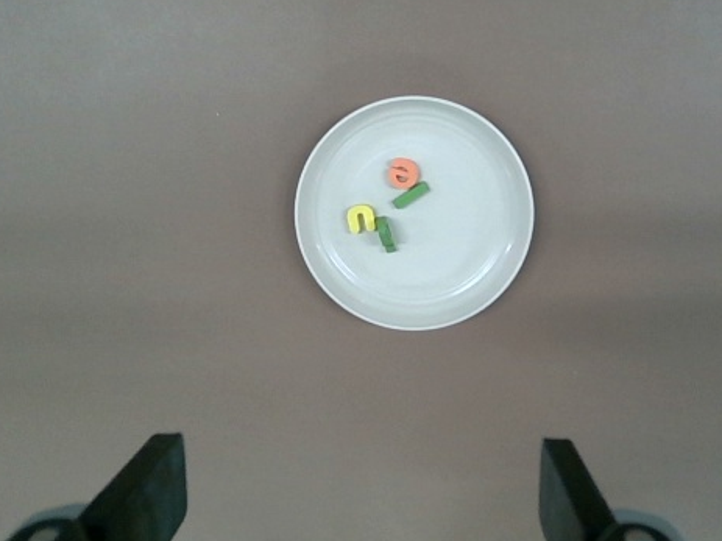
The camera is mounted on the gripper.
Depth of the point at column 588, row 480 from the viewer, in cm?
12.6 cm.
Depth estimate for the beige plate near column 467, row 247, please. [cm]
Its depth is about 52.1 cm.
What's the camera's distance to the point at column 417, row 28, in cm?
The camera is 47.9 cm from the point at column 417, row 28.
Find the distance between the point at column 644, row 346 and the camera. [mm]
It's roughly 531 mm from the lens.
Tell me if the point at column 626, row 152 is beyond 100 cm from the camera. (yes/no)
No.
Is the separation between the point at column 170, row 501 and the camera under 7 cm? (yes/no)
No.
